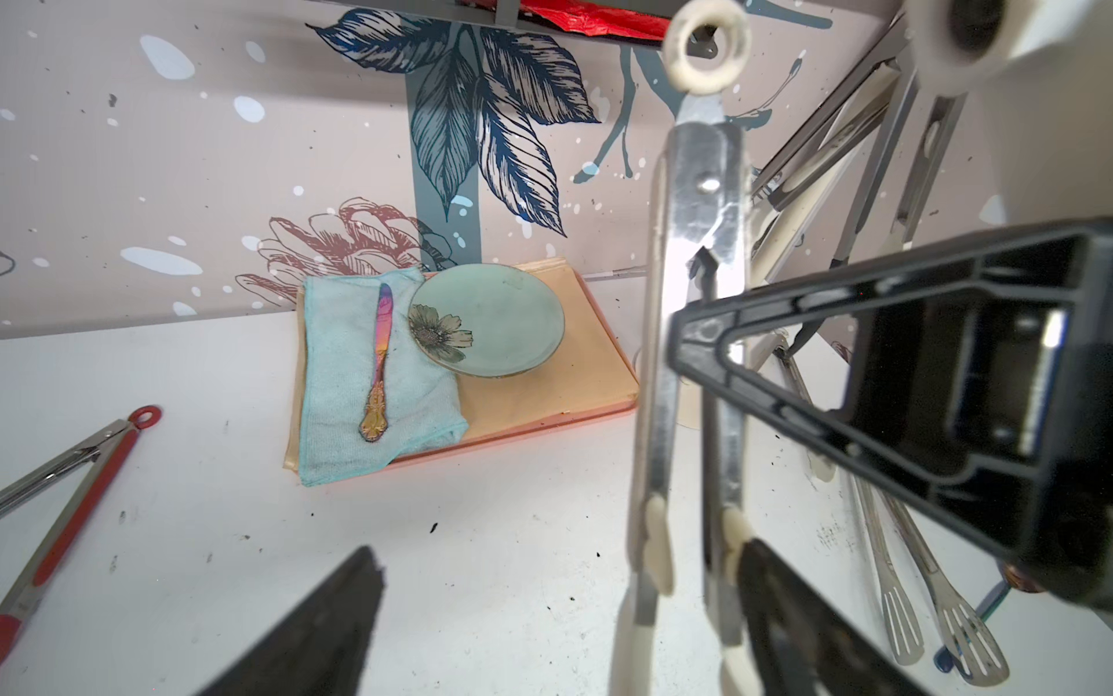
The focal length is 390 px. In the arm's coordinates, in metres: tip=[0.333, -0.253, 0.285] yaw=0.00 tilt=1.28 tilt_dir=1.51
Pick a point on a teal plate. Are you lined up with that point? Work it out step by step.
Teal plate: pixel (484, 312)
Spot straight below the gripper: below the picture
Error right in the picture ≈ -0.044 m
Error up in the picture ≈ 0.369 m
Picture right, in the arm's axes = (cos(yaw), sin(yaw)) = (cos(0.00), sin(0.00)) = (1.000, 0.000)
Picture up, in the arm's axes = (-sin(yaw), cos(yaw)) = (0.000, 1.000)
Move = error right * picture right + error up * picture up = -0.044 * (1.000, 0.000) + 0.369 * (0.000, 1.000) = (-0.044, 0.369) m
Target = tip + move = (0.333, -0.253) + (-0.044, 0.369) = (0.289, 0.116) m
Length of the move = sqrt((-0.044)^2 + 0.369^2) = 0.372 m
Lined up (within 0.02 m)? 0.372 >= 0.02, so no
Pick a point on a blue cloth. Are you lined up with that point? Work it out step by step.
Blue cloth: pixel (426, 424)
Spot straight below the gripper: below the picture
Error right in the picture ≈ -0.077 m
Error up in the picture ≈ 0.183 m
Picture right, in the arm's axes = (cos(yaw), sin(yaw)) = (cos(0.00), sin(0.00)) = (1.000, 0.000)
Picture up, in the arm's axes = (-sin(yaw), cos(yaw)) = (0.000, 1.000)
Move = error right * picture right + error up * picture up = -0.077 * (1.000, 0.000) + 0.183 * (0.000, 1.000) = (-0.077, 0.183) m
Target = tip + move = (0.333, -0.253) + (-0.077, 0.183) = (0.256, -0.070) m
Length of the move = sqrt((-0.077)^2 + 0.183^2) = 0.199 m
Lined up (within 0.02 m)? 0.199 >= 0.02, so no
